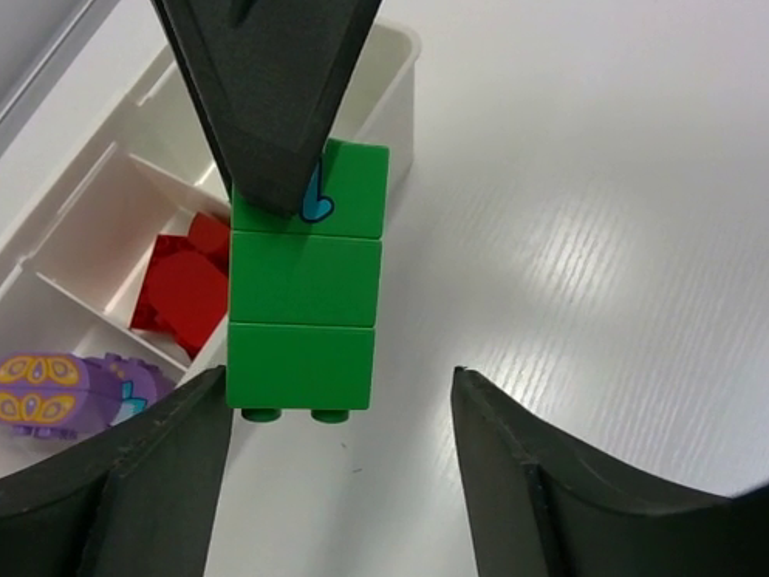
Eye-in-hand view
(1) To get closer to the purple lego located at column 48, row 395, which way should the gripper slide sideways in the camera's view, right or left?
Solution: left
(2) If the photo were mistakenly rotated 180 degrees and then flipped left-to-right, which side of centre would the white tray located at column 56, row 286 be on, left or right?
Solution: left
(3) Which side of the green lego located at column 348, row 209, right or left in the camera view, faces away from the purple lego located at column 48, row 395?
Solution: right
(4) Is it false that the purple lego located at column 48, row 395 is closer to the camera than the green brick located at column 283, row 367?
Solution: yes
